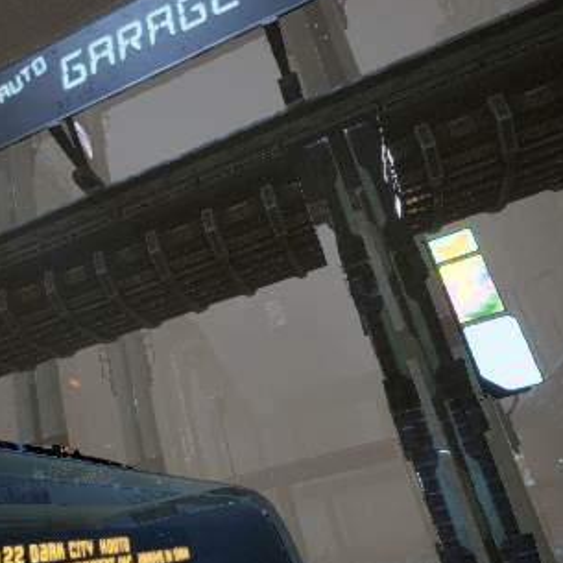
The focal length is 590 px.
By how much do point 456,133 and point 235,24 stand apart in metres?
4.65

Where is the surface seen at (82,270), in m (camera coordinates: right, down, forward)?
(-4.64, -0.25, 13.12)

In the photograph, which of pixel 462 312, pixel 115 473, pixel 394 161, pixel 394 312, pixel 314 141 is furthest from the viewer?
pixel 394 312

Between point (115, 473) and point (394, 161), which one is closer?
point (115, 473)

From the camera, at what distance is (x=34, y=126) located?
461 inches

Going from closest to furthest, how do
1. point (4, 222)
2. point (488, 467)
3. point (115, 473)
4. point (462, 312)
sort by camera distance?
point (115, 473)
point (488, 467)
point (462, 312)
point (4, 222)

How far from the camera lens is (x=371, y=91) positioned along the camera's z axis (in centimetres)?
1257

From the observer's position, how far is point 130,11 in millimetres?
12153

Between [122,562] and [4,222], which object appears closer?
[122,562]

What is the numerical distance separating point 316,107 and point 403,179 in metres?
2.23

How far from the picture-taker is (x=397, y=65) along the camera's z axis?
1201cm

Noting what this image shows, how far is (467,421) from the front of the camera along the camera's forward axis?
35.4 feet

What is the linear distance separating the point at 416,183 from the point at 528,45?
120 inches

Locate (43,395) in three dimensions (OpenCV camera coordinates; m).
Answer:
(-10.15, 4.87, 23.40)

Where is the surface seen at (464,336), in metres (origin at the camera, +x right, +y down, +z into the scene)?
(3.15, 1.07, 11.40)

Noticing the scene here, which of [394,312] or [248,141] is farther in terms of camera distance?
[394,312]

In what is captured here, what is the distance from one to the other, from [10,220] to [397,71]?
69.8ft

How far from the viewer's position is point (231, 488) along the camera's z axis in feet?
211

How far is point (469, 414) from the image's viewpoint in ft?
35.4

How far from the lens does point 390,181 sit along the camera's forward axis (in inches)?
545

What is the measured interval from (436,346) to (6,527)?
35500mm

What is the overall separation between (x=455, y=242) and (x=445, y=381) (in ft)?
8.83

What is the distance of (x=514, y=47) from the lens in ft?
41.9
